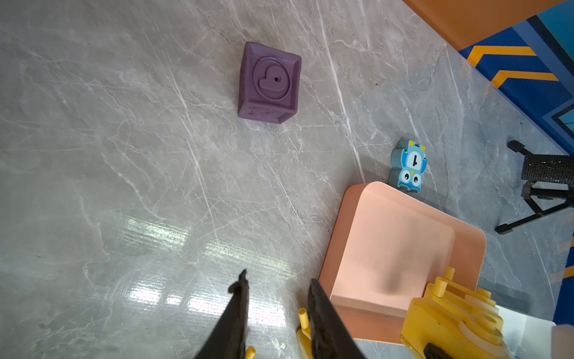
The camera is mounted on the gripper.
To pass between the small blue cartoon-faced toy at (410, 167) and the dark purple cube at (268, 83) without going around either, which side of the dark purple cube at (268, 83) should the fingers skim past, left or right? right
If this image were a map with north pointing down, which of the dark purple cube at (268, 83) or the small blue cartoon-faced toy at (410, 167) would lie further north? the small blue cartoon-faced toy
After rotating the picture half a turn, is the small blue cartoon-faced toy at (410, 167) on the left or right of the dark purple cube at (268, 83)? left
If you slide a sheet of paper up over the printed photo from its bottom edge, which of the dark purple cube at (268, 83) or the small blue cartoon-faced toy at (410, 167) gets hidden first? the small blue cartoon-faced toy
